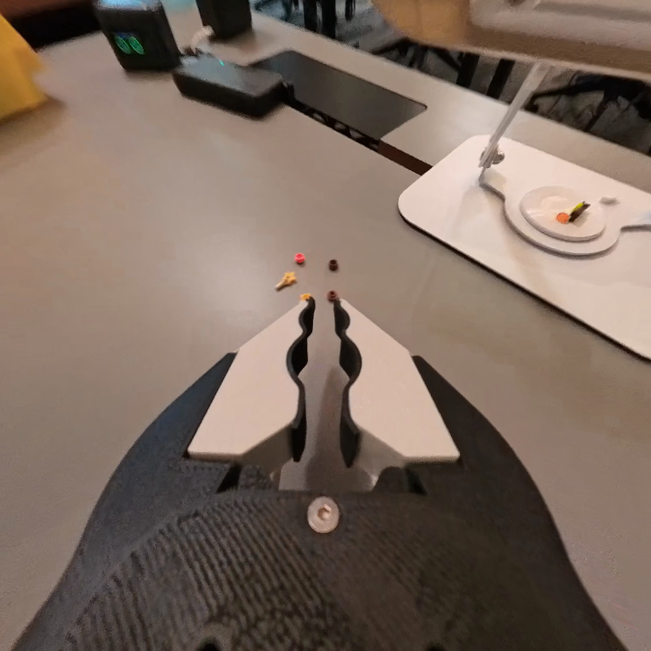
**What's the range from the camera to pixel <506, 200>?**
The depth is 232 millimetres.

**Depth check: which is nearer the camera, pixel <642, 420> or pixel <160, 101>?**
Pixel <642, 420> is nearer.

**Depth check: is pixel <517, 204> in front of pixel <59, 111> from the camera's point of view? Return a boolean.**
true

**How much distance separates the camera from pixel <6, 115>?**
Its depth is about 319 millimetres.

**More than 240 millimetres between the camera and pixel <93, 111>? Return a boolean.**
true

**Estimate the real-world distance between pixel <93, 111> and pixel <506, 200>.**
Somewhere around 470 millimetres.

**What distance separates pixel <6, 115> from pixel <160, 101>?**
Roughly 173 millimetres in a straight line.

